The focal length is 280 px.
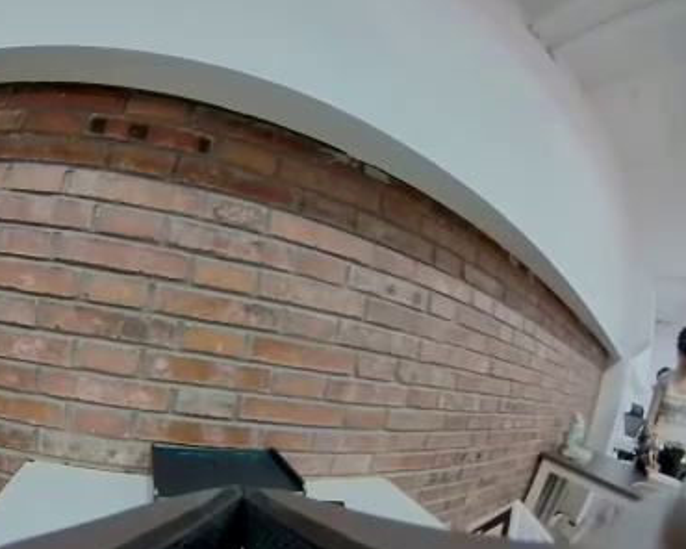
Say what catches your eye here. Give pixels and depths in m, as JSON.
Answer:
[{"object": "brick wall", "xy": [114, 266], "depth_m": 0.358}]

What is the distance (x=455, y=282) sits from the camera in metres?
0.791

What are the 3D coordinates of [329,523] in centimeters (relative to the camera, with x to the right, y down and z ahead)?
(0.2, 7.2, 6.3)

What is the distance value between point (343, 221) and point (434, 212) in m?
0.285

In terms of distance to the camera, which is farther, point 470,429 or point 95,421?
point 470,429

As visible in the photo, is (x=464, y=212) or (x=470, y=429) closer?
(x=464, y=212)

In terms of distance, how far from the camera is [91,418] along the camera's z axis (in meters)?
0.294

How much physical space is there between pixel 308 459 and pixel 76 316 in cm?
53.8

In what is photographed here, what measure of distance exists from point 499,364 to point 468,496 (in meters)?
0.487

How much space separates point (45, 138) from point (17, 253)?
21.9cm

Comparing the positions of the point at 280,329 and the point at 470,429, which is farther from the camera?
the point at 470,429

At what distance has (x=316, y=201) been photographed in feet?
1.892

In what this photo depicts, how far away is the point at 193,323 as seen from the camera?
1.374 feet

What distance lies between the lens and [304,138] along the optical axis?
58.0 cm

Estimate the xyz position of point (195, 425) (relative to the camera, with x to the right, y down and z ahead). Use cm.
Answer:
(-24.9, 26.3, 39.4)

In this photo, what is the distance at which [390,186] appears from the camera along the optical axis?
68.9 cm

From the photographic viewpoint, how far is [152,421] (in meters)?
0.353

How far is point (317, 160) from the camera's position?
591 millimetres
